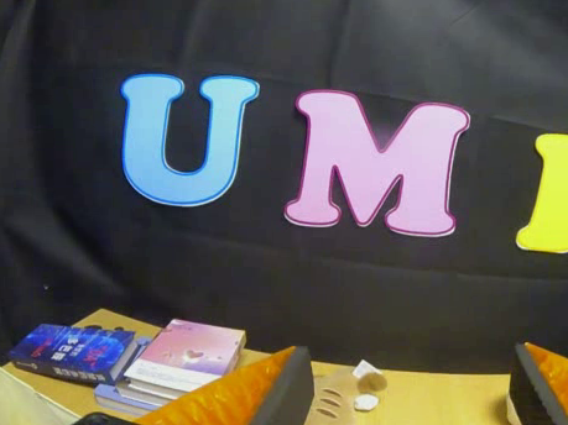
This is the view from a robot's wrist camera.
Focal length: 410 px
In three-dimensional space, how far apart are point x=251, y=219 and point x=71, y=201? I get 55 cm.
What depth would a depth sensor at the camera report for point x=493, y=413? 58 cm, roughly.
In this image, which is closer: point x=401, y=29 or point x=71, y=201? Point x=401, y=29 is closer to the camera.
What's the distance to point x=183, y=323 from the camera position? Maybe 82 cm.
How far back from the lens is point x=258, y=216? Somewhere near 91 cm.
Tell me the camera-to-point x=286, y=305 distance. 93 cm from the camera.
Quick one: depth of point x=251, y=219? The depth is 92 cm.
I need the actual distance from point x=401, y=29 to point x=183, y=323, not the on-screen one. Best guess: 86 cm.
